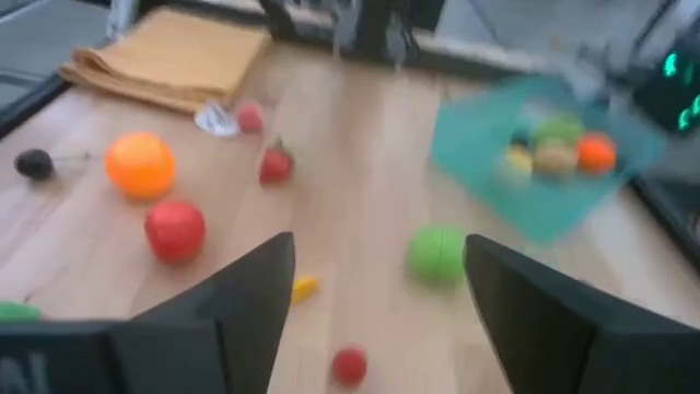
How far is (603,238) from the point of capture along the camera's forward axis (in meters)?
0.393

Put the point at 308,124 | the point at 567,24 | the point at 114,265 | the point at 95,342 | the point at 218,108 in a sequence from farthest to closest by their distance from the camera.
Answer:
1. the point at 567,24
2. the point at 308,124
3. the point at 218,108
4. the point at 114,265
5. the point at 95,342

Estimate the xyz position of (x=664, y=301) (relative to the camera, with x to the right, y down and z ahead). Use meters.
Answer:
(0.307, 0.105, 0.343)

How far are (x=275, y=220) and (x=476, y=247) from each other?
0.817 ft

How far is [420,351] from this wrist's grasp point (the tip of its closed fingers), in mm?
188

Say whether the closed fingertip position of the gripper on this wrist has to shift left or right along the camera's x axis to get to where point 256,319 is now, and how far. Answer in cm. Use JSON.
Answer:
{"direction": "left", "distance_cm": 2.9}

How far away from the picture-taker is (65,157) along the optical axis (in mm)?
337

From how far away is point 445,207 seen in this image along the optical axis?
15.06 inches

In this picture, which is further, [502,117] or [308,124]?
[502,117]

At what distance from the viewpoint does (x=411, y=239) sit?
34.2 cm

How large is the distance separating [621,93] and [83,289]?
3.655 m

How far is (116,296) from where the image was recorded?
0.819 ft

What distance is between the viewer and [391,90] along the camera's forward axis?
548 mm

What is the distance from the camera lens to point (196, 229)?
266 mm

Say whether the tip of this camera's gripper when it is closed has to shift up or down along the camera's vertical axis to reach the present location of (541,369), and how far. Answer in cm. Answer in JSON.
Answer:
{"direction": "down", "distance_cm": 1.7}

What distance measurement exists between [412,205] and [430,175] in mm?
60

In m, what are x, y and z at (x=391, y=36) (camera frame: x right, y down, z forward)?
(0.071, -0.265, 0.601)

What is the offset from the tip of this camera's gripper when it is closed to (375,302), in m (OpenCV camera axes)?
(0.011, 0.070, 0.179)

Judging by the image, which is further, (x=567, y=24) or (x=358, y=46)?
(x=567, y=24)

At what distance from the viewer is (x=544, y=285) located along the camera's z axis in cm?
7.1

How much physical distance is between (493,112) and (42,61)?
8.230 feet

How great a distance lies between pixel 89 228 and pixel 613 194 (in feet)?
1.894

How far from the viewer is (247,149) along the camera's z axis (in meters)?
0.388

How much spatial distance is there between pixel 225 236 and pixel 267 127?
0.164 meters

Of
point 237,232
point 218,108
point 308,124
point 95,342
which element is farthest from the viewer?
point 308,124

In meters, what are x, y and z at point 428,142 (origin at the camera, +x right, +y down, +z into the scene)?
(0.103, -0.066, 0.462)

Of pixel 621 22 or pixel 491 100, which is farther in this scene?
pixel 621 22
